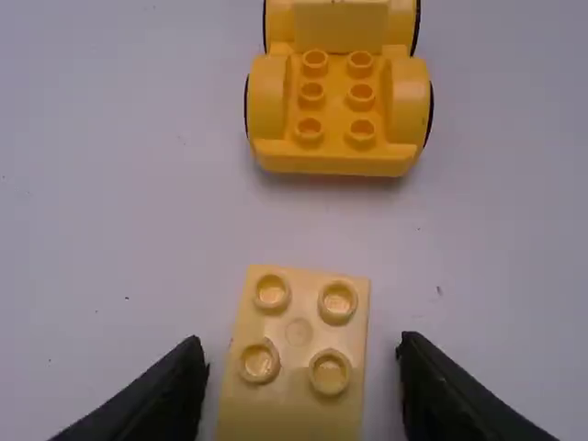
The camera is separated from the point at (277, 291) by 9.0 cm.
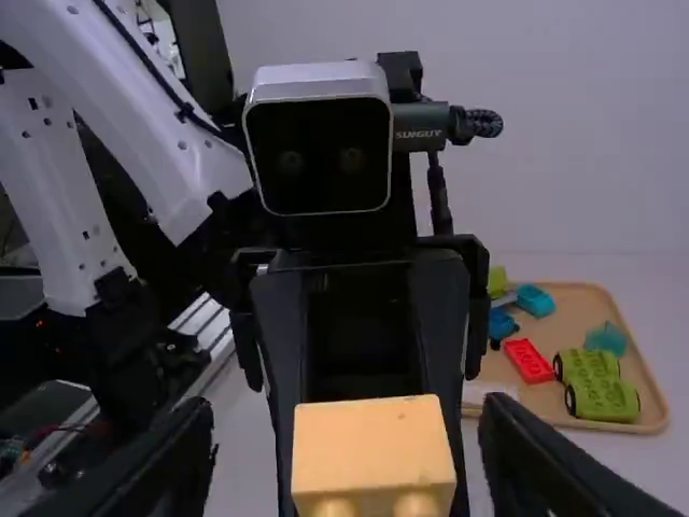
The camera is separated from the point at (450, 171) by 73.2 cm.
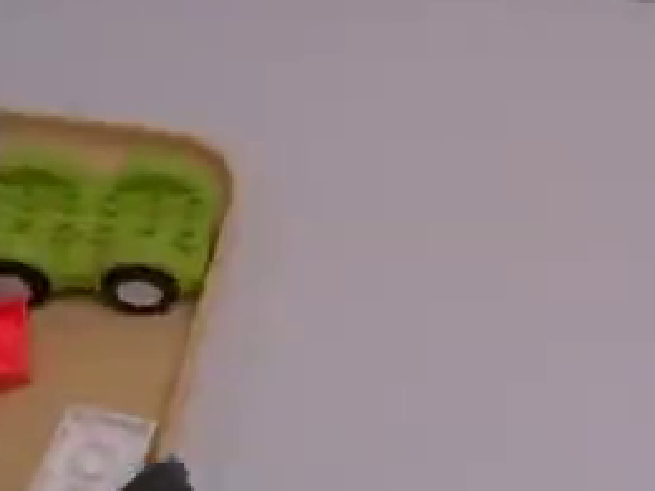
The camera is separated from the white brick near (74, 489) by 34.6 cm.
